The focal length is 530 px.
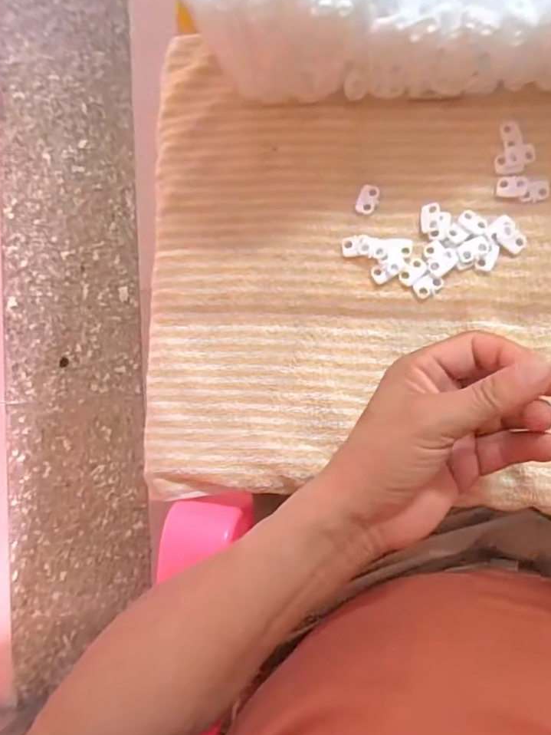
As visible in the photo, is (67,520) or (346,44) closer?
(346,44)

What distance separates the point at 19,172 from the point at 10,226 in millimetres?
97

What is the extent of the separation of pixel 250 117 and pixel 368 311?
0.16 m

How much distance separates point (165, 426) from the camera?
364 millimetres

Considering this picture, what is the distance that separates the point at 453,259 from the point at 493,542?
0.650ft

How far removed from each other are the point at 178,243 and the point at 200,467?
0.15 m

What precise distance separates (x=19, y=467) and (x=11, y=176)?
518 millimetres

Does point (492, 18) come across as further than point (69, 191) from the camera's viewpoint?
No

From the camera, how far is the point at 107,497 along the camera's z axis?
880mm

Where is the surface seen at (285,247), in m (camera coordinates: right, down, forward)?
(0.008, -0.075, 0.376)

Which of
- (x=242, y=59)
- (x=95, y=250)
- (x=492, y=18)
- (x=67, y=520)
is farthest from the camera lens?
(x=95, y=250)

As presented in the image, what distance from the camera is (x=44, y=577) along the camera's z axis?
0.86 m

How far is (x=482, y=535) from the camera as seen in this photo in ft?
1.20

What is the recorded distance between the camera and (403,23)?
0.31 m

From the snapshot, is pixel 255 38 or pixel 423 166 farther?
pixel 423 166

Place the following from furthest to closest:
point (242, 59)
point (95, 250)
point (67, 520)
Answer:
1. point (95, 250)
2. point (67, 520)
3. point (242, 59)

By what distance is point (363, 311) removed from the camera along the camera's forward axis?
35.6cm

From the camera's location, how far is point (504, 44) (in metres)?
0.31

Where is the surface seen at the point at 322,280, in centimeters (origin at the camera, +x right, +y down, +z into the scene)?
(3.2, -5.3, 36.6)

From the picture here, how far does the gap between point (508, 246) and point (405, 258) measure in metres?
0.06

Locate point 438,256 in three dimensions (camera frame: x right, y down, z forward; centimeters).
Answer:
(10.5, -6.6, 35.0)

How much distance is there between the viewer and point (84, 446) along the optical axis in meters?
0.91

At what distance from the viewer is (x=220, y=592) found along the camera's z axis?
0.28m
